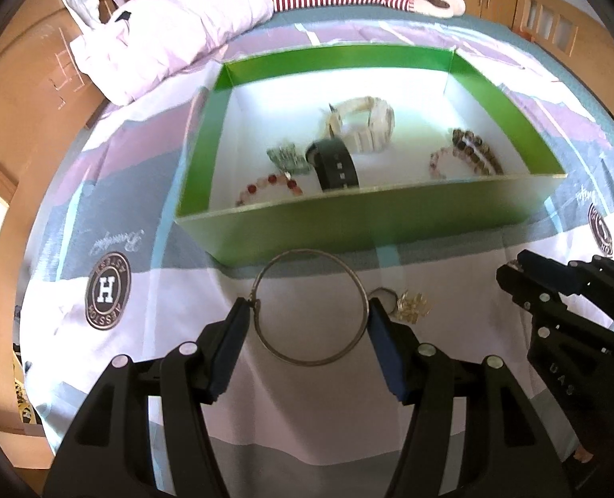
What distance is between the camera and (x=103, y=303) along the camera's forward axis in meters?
0.178

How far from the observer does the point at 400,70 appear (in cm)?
21.7

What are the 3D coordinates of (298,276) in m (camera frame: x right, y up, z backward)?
(-0.006, -0.019, -0.172)

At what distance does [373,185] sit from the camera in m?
0.196

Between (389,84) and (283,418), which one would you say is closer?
(283,418)

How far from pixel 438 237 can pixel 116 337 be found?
0.288 meters

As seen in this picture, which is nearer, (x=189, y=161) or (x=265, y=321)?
(x=189, y=161)

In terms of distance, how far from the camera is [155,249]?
0.195m

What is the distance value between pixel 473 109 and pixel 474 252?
0.578ft

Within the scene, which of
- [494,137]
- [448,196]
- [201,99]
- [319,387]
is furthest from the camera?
[201,99]

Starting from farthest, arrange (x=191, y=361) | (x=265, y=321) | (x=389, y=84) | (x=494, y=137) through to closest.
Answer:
1. (x=389, y=84)
2. (x=494, y=137)
3. (x=265, y=321)
4. (x=191, y=361)

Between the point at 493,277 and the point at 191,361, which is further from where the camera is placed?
the point at 493,277

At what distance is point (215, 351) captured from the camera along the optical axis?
74 millimetres

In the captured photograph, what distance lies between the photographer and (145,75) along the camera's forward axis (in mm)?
322

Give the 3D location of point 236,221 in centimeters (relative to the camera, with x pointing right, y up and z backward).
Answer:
(-3.6, 1.4, -12.2)

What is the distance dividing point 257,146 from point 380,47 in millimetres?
178

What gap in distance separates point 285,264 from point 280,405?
0.326ft

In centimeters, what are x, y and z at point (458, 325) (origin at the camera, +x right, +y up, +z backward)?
(10.6, -5.5, -14.3)

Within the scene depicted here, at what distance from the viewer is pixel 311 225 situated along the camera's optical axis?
13.4 cm

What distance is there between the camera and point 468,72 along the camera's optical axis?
177 mm

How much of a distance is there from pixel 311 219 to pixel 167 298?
136 mm

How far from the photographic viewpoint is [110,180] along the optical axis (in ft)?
0.826

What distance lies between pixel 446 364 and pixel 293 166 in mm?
187
